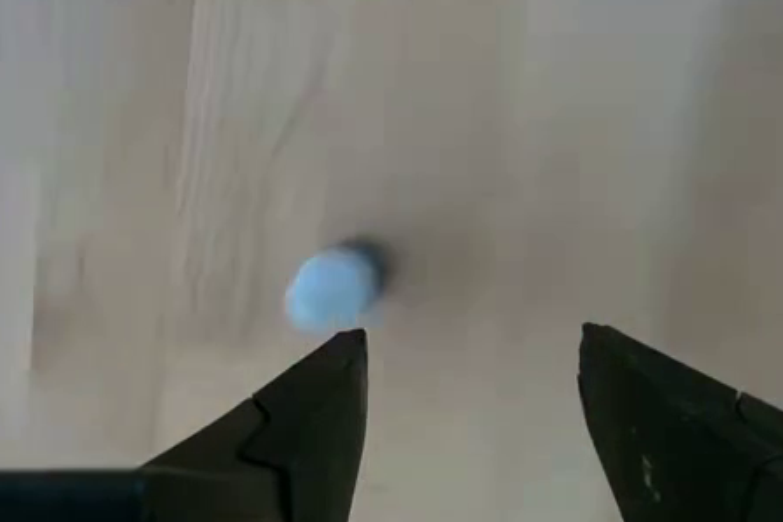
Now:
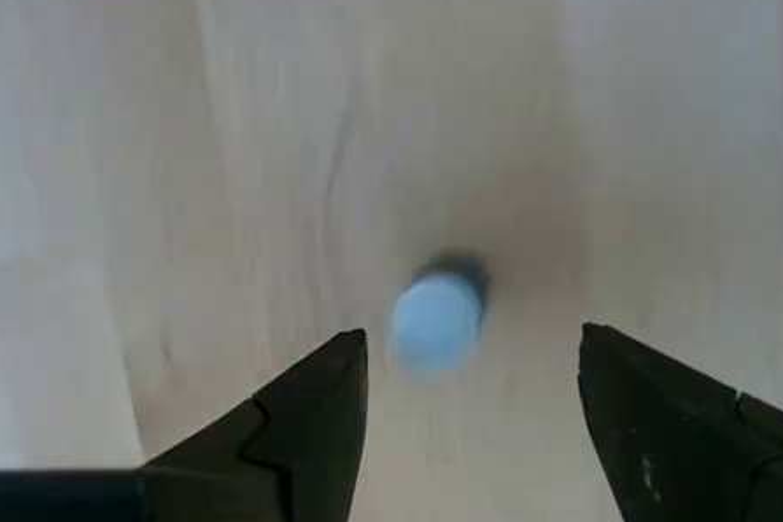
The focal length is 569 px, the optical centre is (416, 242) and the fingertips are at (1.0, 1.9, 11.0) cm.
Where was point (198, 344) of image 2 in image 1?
[114, 267]
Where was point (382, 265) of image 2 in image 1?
[303, 230]
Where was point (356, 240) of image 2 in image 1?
[286, 205]
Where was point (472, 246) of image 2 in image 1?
[383, 230]
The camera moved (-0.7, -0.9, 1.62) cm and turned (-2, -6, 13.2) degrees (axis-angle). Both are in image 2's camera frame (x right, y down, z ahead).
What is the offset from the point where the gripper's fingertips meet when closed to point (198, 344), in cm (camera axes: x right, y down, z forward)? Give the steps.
In image 1: (114, 267)
Lens distortion: small
Without the rotation = (114, 267) rotated by (2, 6, -13.2) degrees = (197, 305)
Disparity in y = 305 - 344 = -39 px
Pixels from centre = 305 - 242 = 63 px
Depth = (focal length * move down - pixels from centre * move ahead) / disparity = (569 * (-0.9) - 63 * 1.62) / (-39) = (-512.1 - 102.06) / (-39) = -614.16 / (-39) = 15.7 cm
Right of the camera = (x - centre x) * depth / focal length = (198 - 416) * 15.7 / 569 = -6.0 cm
Down from the camera = (y - centre y) * depth / focal length = (344 - 242) * 15.7 / 569 = 2.8 cm
Offset = (right, down, depth) - fingertips = (-6.0, 2.8, 15.7) - (1.0, 1.9, 11.0) = (-7.0, 0.9, 4.7) cm
Would the fingertips close on that exact spot? no
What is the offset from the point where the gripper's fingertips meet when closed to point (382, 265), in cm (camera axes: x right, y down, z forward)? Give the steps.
In image 1: (303, 230)
Lens distortion: small
Without the rotation = (303, 230) rotated by (2, 6, -13.2) degrees = (361, 230)
Disparity in y = 230 - 265 = -35 px
Pixels from centre = 230 - 242 = -12 px
Depth = (focal length * move down - pixels from centre * move ahead) / disparity = (569 * (-0.9) - (-12) * 1.62) / (-35) = (-512.1 - (-19.44)) / (-35) = -492.66 / (-35) = 14.1 cm
Right of the camera = (x - centre x) * depth / focal length = (382 - 416) * 14.1 / 569 = -0.8 cm
Down from the camera = (y - centre y) * depth / focal length = (265 - 242) * 14.1 / 569 = 0.6 cm
Offset = (right, down, depth) - fingertips = (-0.8, 0.6, 14.1) - (1.0, 1.9, 11.0) = (-1.8, -1.3, 3.1) cm
Would the fingertips close on that exact spot? no
